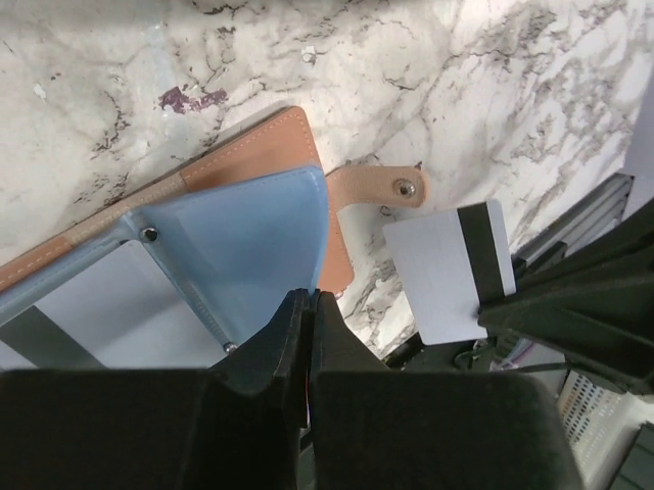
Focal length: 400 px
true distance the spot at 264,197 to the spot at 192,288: 0.05 m
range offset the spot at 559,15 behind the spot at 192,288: 0.14 m
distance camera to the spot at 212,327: 0.17 m
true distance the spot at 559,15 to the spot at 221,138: 0.29 m
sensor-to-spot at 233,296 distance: 0.17 m
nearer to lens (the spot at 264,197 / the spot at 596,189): the spot at 264,197
